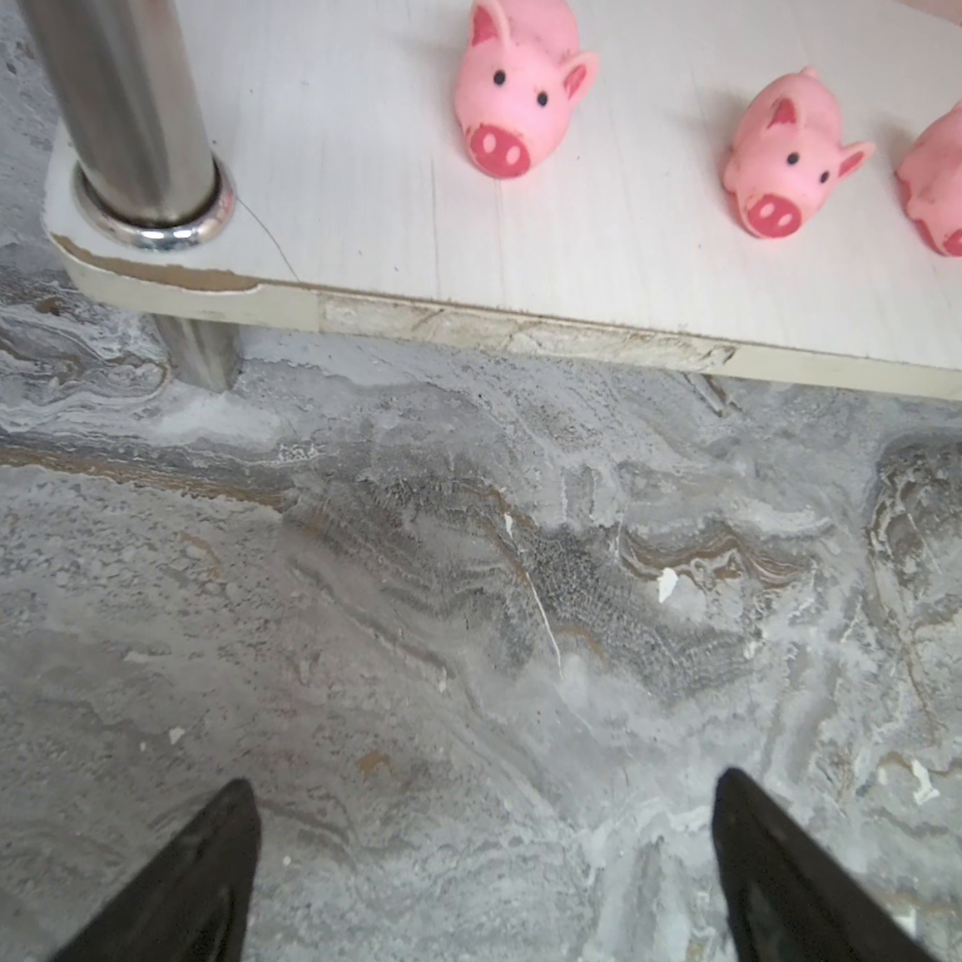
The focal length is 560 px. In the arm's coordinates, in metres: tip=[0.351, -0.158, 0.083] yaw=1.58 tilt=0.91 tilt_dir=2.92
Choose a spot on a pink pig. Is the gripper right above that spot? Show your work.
Pink pig: pixel (527, 72)
Spot straight below the gripper: (415, 775)
Error right in the picture ≈ 0.003 m
Error up in the picture ≈ 0.145 m
Picture right, in the arm's axes = (cos(yaw), sin(yaw)) = (cos(1.58), sin(1.58)) = (-0.009, 1.000)
Picture up, in the arm's axes = (-sin(yaw), cos(yaw)) = (-1.000, -0.009)
Move = error right × picture right + error up × picture up = 0.003 × (-0.009, 1.000) + 0.145 × (-1.000, -0.009) = (-0.145, 0.002) m
Goal = tip + move = (0.351, -0.158) + (-0.145, 0.002) = (0.206, -0.156) m
Length of the move = √((-0.145)² + 0.002²) = 0.145 m
Lined up (within 0.02 m)? 0.145 ≥ 0.02, so no
